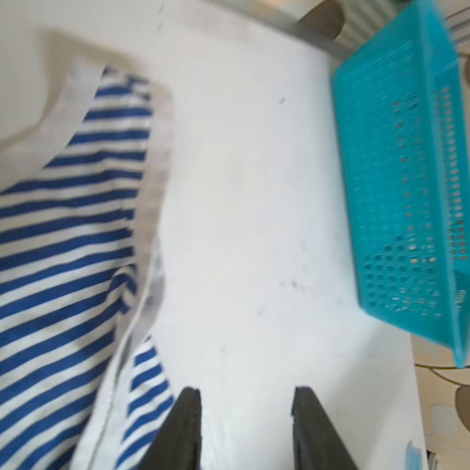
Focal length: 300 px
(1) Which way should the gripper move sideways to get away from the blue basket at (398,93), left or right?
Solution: left
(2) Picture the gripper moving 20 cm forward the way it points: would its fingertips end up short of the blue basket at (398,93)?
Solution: yes
